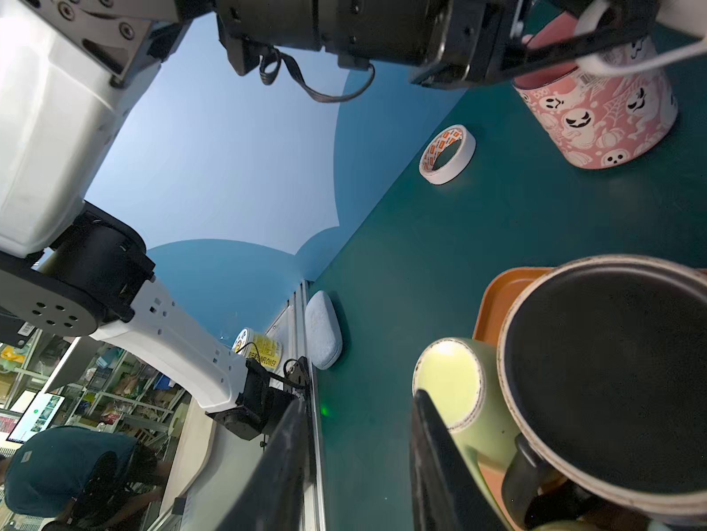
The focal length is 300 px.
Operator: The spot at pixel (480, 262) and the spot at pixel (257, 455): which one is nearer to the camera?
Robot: The spot at pixel (480, 262)
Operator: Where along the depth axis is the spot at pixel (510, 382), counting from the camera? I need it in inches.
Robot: 6.7 inches
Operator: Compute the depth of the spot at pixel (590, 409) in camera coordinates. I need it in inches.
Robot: 5.6 inches
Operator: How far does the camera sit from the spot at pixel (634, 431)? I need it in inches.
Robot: 5.1 inches
